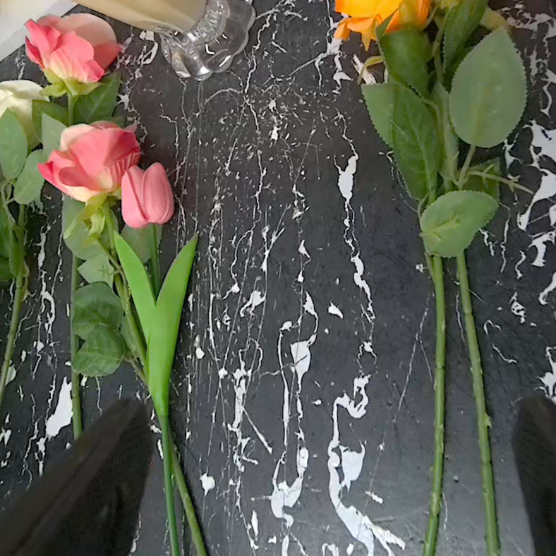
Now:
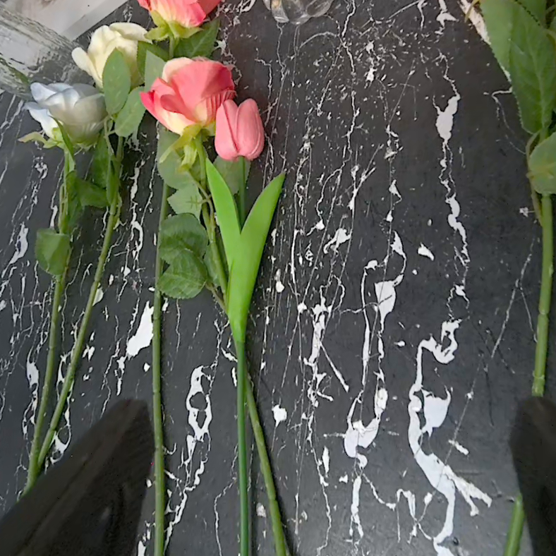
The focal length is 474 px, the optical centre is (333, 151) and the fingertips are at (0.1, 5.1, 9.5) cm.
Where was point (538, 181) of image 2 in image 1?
[429, 243]
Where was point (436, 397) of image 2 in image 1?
[352, 451]
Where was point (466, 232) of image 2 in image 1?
[371, 290]
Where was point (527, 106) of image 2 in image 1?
[412, 177]
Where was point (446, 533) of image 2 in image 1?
out of view
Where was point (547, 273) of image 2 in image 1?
[441, 327]
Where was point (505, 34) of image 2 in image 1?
[387, 114]
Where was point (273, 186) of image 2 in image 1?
[186, 251]
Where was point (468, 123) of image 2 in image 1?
[366, 183]
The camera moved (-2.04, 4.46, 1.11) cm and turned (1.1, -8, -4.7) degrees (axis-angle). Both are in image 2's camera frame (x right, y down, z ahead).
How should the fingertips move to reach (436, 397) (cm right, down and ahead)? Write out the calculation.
Match in image 1: (352, 451)
Lens distortion: small, but non-square pixels can throw off triangulation
Depth ≈ 25.6 cm
Right of the camera ≈ 5.6 cm
Down from the camera ≈ 12.4 cm
Offset = (right, down, depth) - fingertips = (5.6, 12.4, 25.6) - (0.1, 5.1, 9.5) = (5.5, 7.3, 16.1) cm
Is that point where the fingertips would close? no
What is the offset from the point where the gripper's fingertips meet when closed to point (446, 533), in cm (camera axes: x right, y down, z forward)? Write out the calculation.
Match in image 1: out of view, so can't triangulate
Depth ≈ 23.5 cm
Right of the camera ≈ 5.7 cm
Down from the camera ≈ 17.7 cm
Offset = (right, down, depth) - fingertips = (5.7, 17.7, 23.5) - (0.1, 5.1, 9.5) = (5.6, 12.6, 14.0) cm
Is that point where the fingertips would close? no
